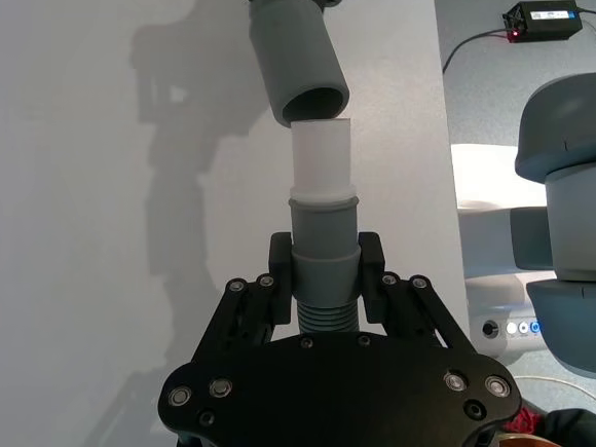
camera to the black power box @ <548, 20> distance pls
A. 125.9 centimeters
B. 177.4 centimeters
A
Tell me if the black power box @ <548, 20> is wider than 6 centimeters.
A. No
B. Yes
B
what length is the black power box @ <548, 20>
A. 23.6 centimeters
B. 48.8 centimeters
A
